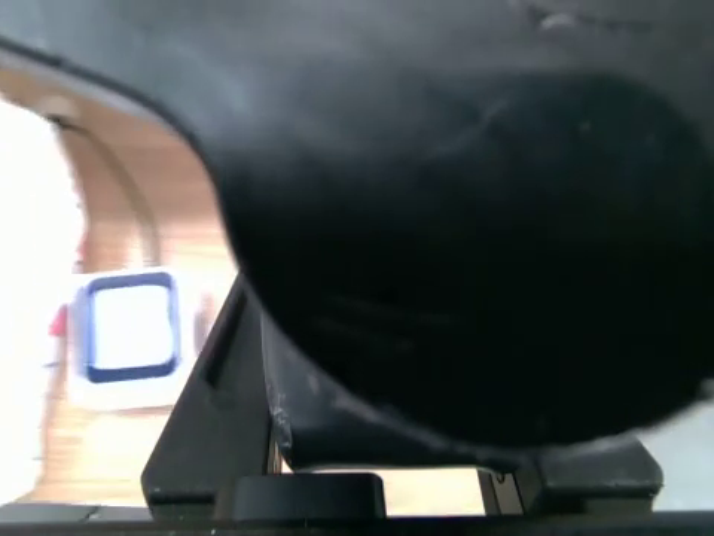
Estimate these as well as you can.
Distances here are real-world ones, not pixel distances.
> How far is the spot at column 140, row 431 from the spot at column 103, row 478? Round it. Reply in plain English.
They're about 5 centimeters apart.
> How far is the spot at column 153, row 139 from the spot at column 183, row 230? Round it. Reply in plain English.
They're about 12 centimeters apart.
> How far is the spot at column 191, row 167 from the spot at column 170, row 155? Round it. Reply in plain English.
They're about 3 centimeters apart.
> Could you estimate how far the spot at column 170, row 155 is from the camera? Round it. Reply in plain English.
The spot at column 170, row 155 sits about 52 centimeters away.
